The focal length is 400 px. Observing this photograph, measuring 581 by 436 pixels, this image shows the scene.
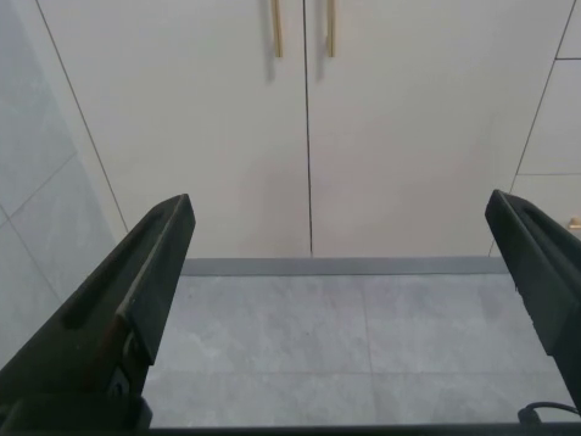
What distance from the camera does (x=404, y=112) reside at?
0.70 m

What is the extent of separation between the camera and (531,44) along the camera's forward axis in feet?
2.02

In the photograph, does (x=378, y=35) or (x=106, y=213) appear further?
(x=106, y=213)

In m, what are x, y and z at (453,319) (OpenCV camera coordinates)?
(0.392, 0.243, 0.909)

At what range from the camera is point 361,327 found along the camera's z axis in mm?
917

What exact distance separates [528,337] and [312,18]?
81.2 cm

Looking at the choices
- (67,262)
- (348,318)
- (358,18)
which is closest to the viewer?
(358,18)

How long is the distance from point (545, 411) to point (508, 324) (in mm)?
198

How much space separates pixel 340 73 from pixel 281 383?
2.046 feet

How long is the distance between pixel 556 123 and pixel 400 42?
344 mm

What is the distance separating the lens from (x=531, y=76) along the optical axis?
0.65m

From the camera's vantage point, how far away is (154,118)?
728 mm

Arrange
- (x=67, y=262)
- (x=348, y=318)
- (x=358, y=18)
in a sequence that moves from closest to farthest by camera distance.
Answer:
1. (x=358, y=18)
2. (x=67, y=262)
3. (x=348, y=318)

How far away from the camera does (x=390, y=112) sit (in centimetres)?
69.9

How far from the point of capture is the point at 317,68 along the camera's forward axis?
0.66m

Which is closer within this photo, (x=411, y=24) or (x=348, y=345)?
(x=411, y=24)

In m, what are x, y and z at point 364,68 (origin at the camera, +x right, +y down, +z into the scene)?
(0.126, -0.249, 0.653)

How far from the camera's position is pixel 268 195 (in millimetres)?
827

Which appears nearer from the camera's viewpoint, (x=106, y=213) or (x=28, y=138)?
(x=28, y=138)

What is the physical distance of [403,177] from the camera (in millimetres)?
785

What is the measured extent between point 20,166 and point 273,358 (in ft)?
1.97

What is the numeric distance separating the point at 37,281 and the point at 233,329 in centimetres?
42.5

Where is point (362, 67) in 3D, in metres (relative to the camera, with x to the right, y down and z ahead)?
(0.122, -0.251, 0.652)
